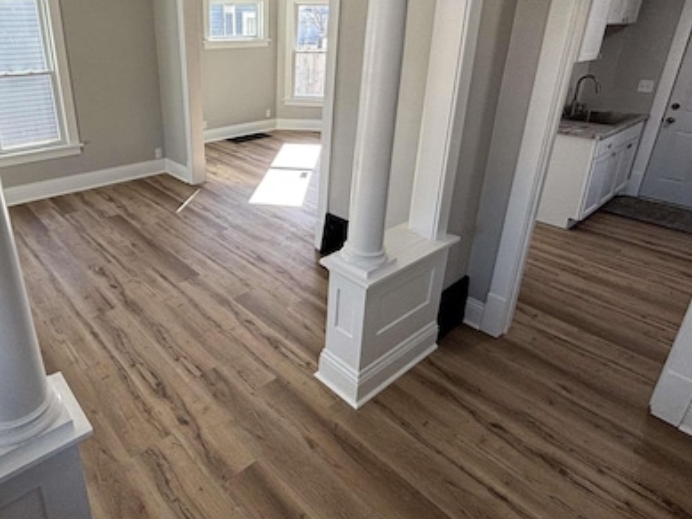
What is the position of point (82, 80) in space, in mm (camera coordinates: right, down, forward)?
(-2698, -1824, 4052)

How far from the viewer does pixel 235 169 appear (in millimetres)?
5481

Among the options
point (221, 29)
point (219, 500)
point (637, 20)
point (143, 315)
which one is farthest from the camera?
point (221, 29)

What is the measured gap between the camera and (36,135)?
13.1 ft

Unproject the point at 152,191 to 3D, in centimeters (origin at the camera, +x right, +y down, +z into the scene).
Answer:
(-215, -75, 465)

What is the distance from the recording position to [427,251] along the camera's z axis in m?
2.51

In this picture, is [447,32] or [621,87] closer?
[447,32]

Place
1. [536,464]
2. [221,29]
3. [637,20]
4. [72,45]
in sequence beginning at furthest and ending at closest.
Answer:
[221,29] > [637,20] > [72,45] > [536,464]

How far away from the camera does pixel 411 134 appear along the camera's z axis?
252 cm

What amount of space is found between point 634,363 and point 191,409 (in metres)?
2.47

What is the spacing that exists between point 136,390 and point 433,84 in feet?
7.12

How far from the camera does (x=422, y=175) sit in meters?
2.50

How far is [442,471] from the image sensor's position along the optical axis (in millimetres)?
2210

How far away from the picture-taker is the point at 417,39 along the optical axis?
231cm

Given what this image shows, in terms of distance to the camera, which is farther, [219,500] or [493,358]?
[493,358]

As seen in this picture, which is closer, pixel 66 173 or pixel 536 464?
pixel 536 464

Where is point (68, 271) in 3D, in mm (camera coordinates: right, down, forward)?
(-2105, 93, 3158)

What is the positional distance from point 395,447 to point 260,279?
5.03ft

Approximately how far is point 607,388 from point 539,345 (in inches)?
14.5

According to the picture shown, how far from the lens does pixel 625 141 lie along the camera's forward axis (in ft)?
16.1

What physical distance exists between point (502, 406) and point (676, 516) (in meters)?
0.68

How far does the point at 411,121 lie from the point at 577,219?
109 inches

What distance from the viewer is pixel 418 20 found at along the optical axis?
2.26 meters
